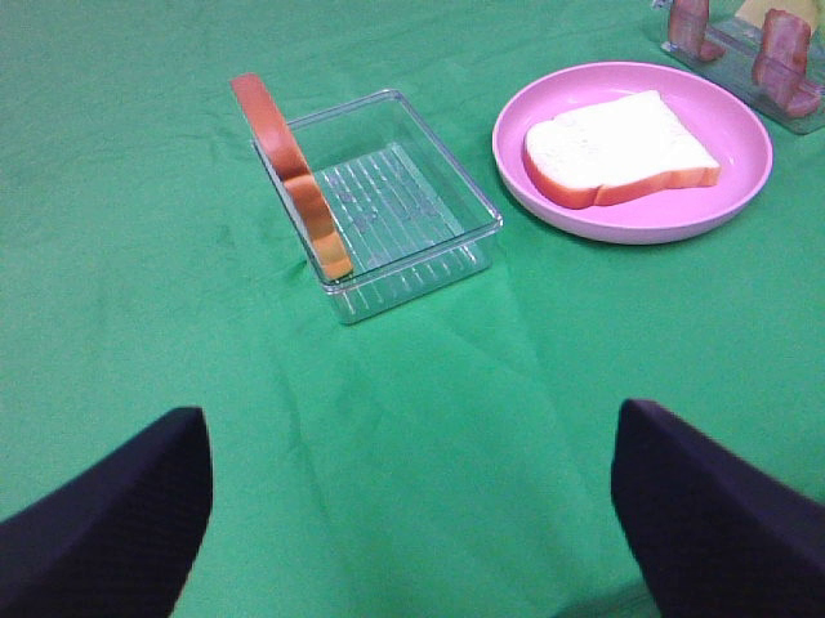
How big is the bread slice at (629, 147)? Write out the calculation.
Real size ≈ 13.4 cm
Edges: (527, 167), (693, 135)
Size in the image = √((693 − 527)² + (167 − 135)²) = 169 px
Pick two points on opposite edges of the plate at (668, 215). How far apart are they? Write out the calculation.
Real size ≈ 20.6 cm
Edges: (494, 153), (771, 153)
Size in the image = 771 − 494 = 277 px
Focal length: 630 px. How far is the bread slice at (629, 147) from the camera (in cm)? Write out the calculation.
Distance = focal length × real size ÷ size in the image = 630 × 13.4 ÷ 169 = 50.0 cm
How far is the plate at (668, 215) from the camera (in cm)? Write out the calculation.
Distance = focal length × real size ÷ size in the image = 630 × 20.6 ÷ 277 = 46.9 cm
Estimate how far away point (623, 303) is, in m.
0.439
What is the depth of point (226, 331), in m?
0.452
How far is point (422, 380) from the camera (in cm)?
41.2
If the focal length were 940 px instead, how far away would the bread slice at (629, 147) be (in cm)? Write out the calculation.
Distance = focal length × real size ÷ size in the image = 940 × 13.4 ÷ 169 = 74.5 cm
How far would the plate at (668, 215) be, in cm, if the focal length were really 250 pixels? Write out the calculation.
Distance = focal length × real size ÷ size in the image = 250 × 20.6 ÷ 277 = 18.6 cm
